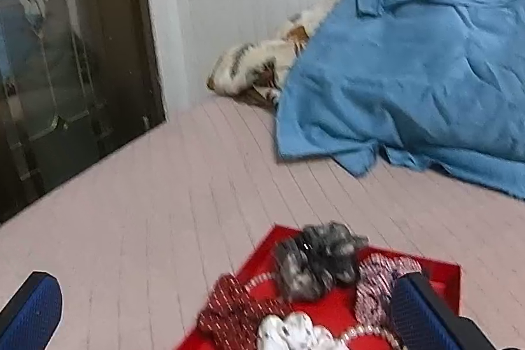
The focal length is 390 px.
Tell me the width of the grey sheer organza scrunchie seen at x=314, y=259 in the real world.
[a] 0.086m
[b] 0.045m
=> [a]
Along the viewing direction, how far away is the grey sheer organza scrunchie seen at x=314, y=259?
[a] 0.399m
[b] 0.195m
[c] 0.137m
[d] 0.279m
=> [a]
